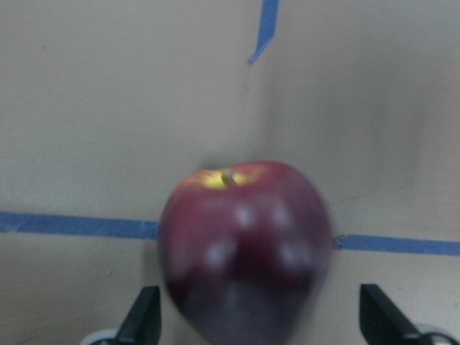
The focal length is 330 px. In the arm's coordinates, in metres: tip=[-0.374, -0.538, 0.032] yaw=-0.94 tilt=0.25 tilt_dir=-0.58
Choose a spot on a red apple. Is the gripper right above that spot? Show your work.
Red apple: pixel (245, 240)
Going straight down, the gripper lands at: (257, 293)
Gap right in the picture: about -0.008 m
Gap up in the picture: about 0.028 m
Picture right, in the arm's axes = (cos(yaw), sin(yaw)) = (cos(-0.94), sin(-0.94)) = (0.590, -0.808)
Picture up, in the arm's axes = (-sin(yaw), cos(yaw)) = (0.808, 0.590)
Move = gap right * picture right + gap up * picture up = -0.008 * (0.590, -0.808) + 0.028 * (0.808, 0.590) = (0.018, 0.023) m
Goal = tip + move = (-0.374, -0.538) + (0.018, 0.023) = (-0.356, -0.515) m
Length of the move = sqrt(0.018^2 + 0.023^2) = 0.029 m
Lined up (within 0.02 m)? 0.029 >= 0.02, so no
